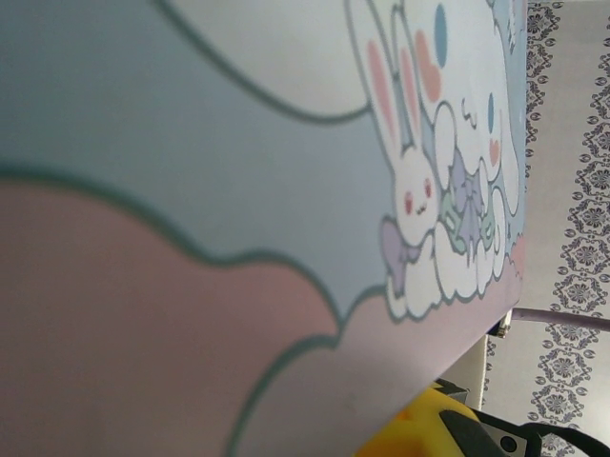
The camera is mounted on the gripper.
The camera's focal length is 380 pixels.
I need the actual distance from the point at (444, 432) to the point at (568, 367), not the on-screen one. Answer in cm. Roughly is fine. about 68 centimetres
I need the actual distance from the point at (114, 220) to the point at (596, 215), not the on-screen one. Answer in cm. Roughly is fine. about 71 centimetres
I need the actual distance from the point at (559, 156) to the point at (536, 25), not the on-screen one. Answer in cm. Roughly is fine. about 22 centimetres
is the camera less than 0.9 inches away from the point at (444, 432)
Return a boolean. false
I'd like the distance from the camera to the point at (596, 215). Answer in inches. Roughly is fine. about 22 inches
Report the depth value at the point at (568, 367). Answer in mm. about 576 millimetres
